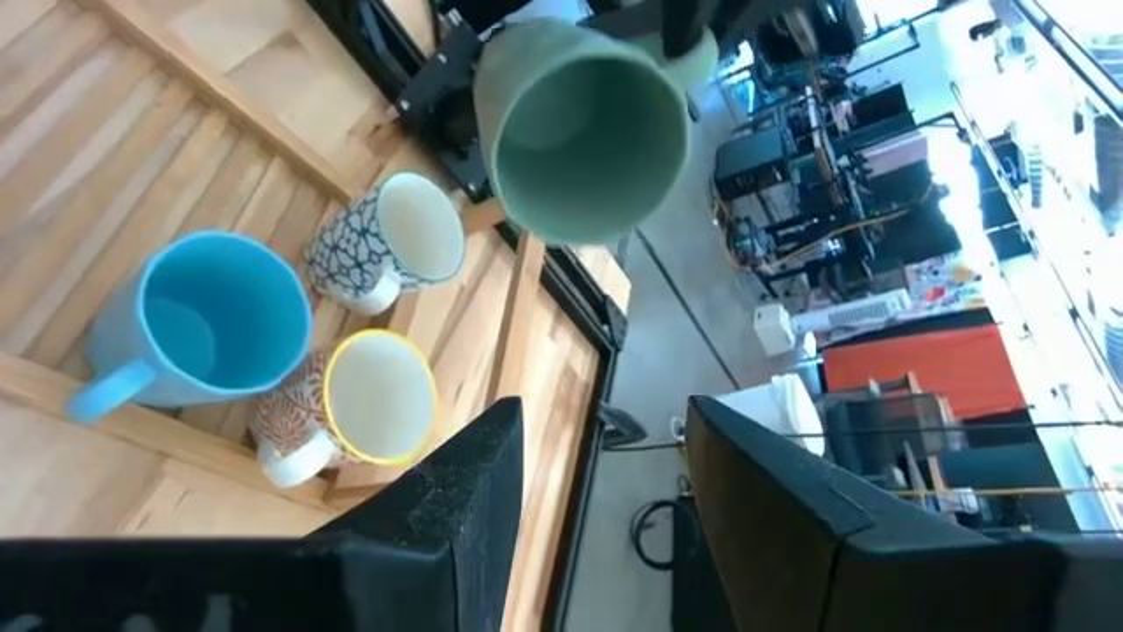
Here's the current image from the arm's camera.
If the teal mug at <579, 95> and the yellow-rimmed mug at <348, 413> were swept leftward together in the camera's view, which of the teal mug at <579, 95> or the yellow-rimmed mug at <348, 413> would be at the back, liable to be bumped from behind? the teal mug
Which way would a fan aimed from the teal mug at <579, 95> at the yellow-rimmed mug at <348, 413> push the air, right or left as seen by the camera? left
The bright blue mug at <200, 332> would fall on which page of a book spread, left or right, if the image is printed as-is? left
